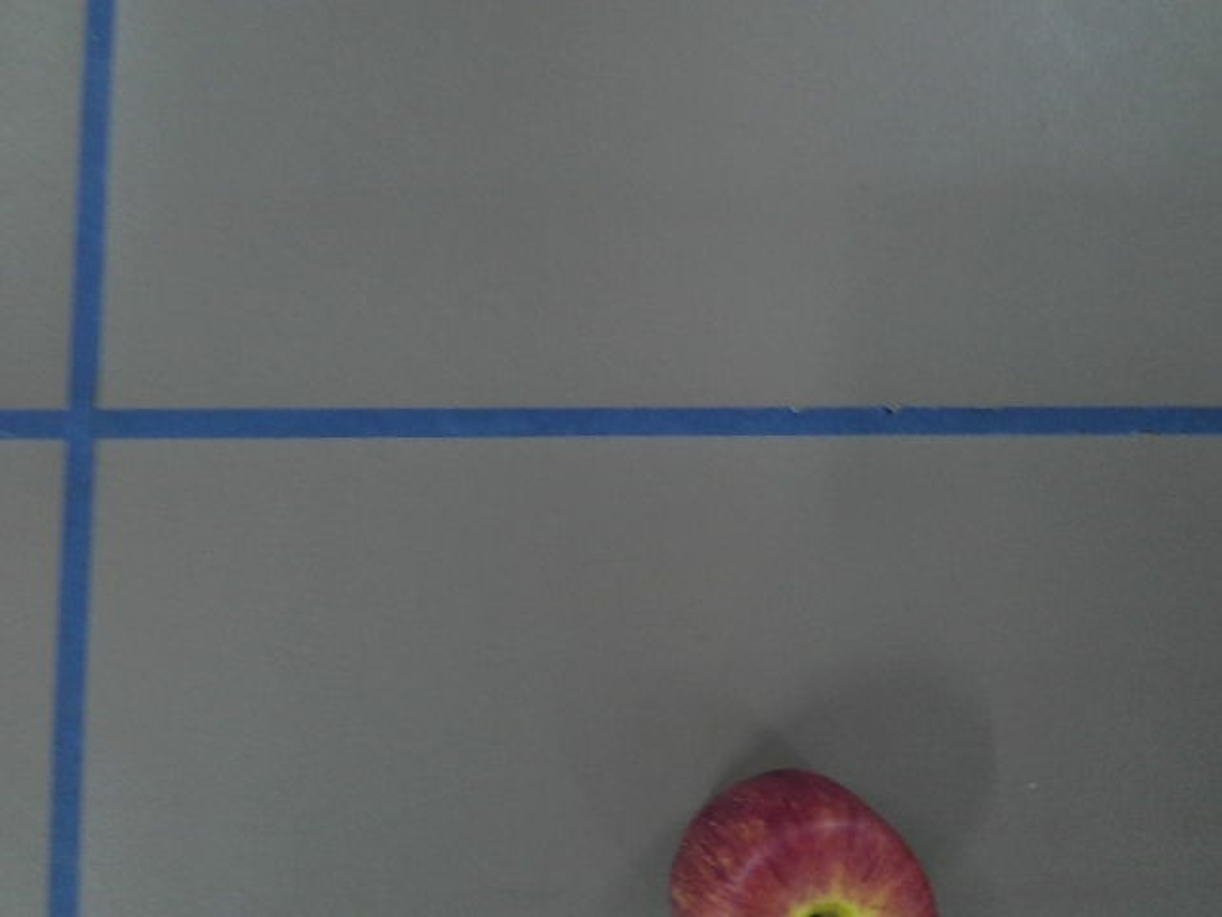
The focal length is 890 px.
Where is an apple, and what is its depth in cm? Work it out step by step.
Location: (787, 845)
Opposite edges: (680, 843), (905, 843)
Span in pixels = 905 - 680 = 225 px
Real span ≈ 6.5 cm
Distance = focal length × real span / span in pixels = 890 × 6.5 / 225 = 25.7 cm
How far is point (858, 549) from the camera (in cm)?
29.4
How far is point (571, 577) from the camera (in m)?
0.291
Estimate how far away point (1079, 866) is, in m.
0.291
